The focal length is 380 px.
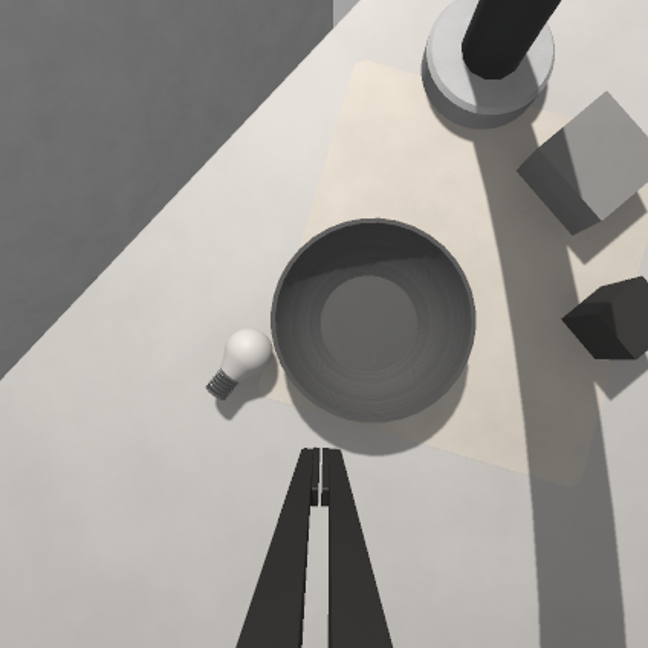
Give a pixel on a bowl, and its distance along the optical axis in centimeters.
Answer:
[373, 320], 27.3 centimeters

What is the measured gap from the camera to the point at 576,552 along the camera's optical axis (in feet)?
0.85

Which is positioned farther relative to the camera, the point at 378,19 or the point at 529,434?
the point at 378,19

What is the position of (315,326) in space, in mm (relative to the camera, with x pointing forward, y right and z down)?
(271, -6, 3)

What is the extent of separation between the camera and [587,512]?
260 mm

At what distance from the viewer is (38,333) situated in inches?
33.24

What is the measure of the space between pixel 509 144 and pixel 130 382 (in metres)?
0.33

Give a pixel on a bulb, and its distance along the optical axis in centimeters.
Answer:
(240, 361), 24.6 centimeters

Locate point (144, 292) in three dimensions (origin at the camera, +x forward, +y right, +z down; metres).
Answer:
(0.284, -0.133, -0.022)

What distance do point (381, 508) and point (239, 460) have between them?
0.357ft

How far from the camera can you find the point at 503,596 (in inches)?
10.14

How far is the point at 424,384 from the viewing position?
9.83 inches

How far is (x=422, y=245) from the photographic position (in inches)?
9.83

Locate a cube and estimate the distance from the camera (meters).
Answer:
(621, 320), 0.234 meters

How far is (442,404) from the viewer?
0.886 feet

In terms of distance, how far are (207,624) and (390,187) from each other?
1.132 ft

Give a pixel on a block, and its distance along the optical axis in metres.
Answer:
(592, 165), 0.249 metres

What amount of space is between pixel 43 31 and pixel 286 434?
0.55 meters

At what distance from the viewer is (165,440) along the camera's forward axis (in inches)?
10.81
